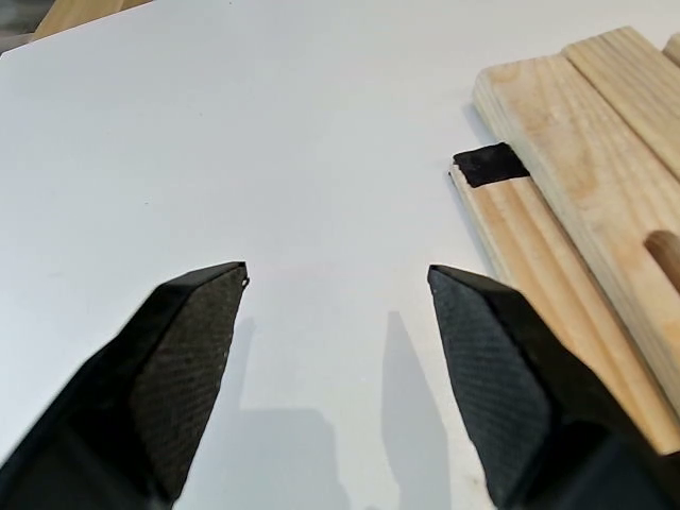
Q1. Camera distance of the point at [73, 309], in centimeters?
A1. About 15.4 centimeters.

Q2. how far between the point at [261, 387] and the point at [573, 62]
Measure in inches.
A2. About 7.8 inches.

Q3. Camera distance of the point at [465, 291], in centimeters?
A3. About 7.4 centimeters.

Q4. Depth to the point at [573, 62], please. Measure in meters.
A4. About 0.148 meters.

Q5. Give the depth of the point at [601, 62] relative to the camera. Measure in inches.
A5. About 5.7 inches.

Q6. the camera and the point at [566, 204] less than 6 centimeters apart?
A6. No.

